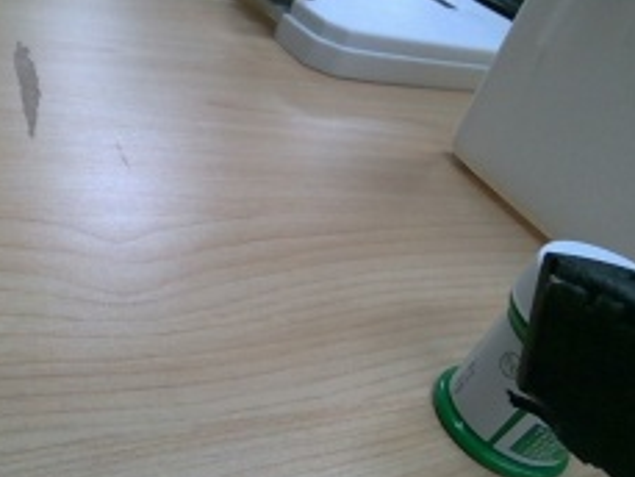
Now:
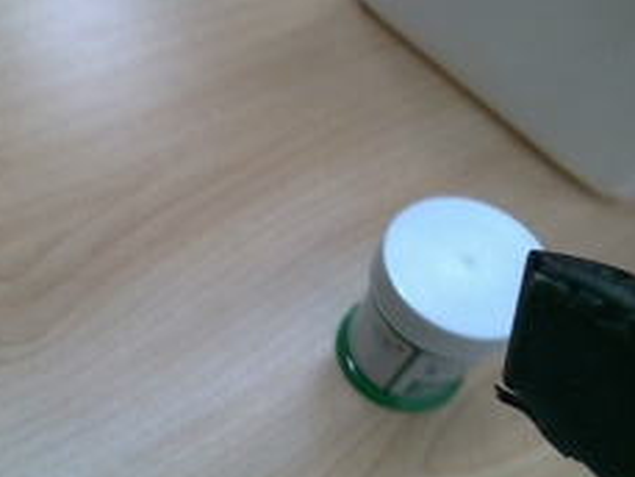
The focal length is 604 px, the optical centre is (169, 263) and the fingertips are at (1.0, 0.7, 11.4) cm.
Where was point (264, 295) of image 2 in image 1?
[361, 333]
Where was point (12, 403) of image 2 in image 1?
[91, 339]
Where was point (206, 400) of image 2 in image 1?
[295, 401]
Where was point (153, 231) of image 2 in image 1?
[257, 251]
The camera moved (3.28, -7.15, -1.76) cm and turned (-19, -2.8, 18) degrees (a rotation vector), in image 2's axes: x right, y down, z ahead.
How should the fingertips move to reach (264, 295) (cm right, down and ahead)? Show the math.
Match in image 1: (361, 333)
Lens distortion: small
Corrected for the turn = (361, 333) rotated by (19, 2.8, -18) degrees = (382, 61)
Shift in y = 61 - 295 = -234 px
Pixels from centre = 61 - 263 = -202 px
Depth = (focal length * move down - pixels from centre * move ahead) / shift = (604 * (-7.15) - (-202) * (-1.76)) / (-234) = (-4318.6 - 355.52) / (-234) = -4674.12 / (-234) = 20.0 cm
Right of the camera = (x - centre x) * depth / focal length = (264 - 169) * 20.0 / 604 = 3.1 cm
Down from the camera = (y - centre y) * depth / focal length = (295 - 263) * 20.0 / 604 = 1.1 cm
From the fingertips = (right, down, depth) - fingertips = (3.1, 1.1, 20.0) - (1.0, 0.7, 11.4) = (2.1, 0.4, 8.6) cm
Between the fingers? no
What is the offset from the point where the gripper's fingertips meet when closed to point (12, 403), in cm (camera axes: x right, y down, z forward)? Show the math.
Match in image 1: (91, 339)
Lens distortion: small
Corrected for the turn = (91, 339) rotated by (19, 2.8, -18) degrees = (116, 156)
Shift in y = 156 - 403 = -247 px
Pixels from centre = 156 - 263 = -107 px
Depth = (focal length * move down - pixels from centre * move ahead) / shift = (604 * (-7.15) - (-107) * (-1.76)) / (-247) = (-4318.6 - 188.32) / (-247) = -4506.92 / (-247) = 18.2 cm
Right of the camera = (x - centre x) * depth / focal length = (12 - 169) * 18.2 / 604 = -4.7 cm
Down from the camera = (y - centre y) * depth / focal length = (403 - 263) * 18.2 / 604 = 4.2 cm
From the fingertips = (right, down, depth) - fingertips = (-4.7, 4.2, 18.2) - (1.0, 0.7, 11.4) = (-5.7, 3.5, 6.8) cm
Between the fingers? no
